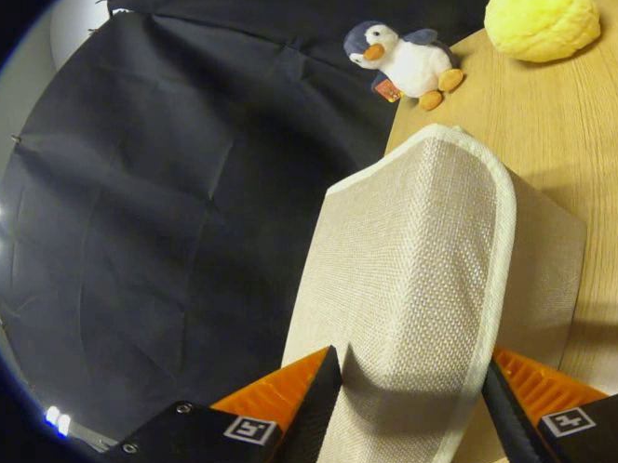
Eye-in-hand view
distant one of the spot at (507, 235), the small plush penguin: The small plush penguin.
